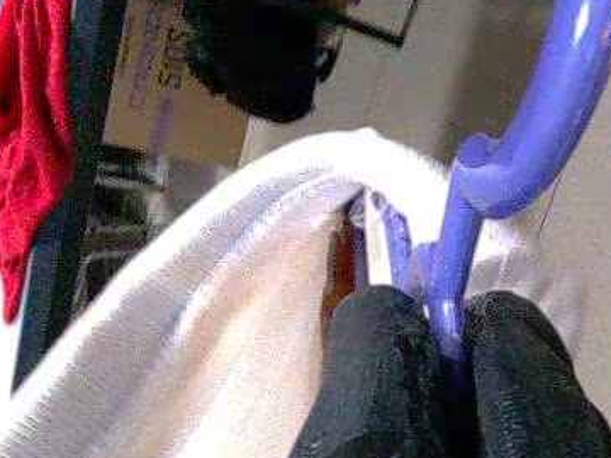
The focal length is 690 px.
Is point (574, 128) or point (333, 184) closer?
point (574, 128)

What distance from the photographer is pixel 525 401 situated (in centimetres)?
6.5

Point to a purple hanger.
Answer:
(560, 61)

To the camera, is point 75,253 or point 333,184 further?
point 75,253

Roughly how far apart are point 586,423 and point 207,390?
0.093 meters

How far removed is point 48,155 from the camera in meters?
0.454

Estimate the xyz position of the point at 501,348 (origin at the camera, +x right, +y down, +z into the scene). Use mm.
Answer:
(22, 13, 74)

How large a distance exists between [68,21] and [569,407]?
17.70 inches

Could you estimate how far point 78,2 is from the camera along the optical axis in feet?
1.472

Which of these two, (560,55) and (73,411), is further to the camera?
(73,411)

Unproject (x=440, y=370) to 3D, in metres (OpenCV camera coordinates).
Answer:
(0.016, 0.017, 0.078)

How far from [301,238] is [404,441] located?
84 millimetres

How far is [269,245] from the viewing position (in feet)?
0.468

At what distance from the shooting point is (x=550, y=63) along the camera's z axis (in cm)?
6.2

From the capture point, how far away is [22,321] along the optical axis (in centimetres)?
49.1

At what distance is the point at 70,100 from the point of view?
1.522ft

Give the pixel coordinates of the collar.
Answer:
[153,331]

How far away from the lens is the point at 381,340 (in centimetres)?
7.6

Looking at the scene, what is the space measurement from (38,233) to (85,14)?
0.145 meters
